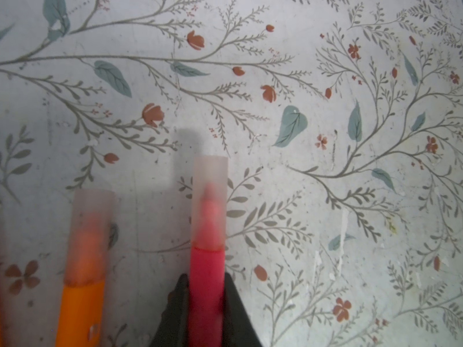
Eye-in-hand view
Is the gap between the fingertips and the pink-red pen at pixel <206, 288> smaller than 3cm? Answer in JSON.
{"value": true}
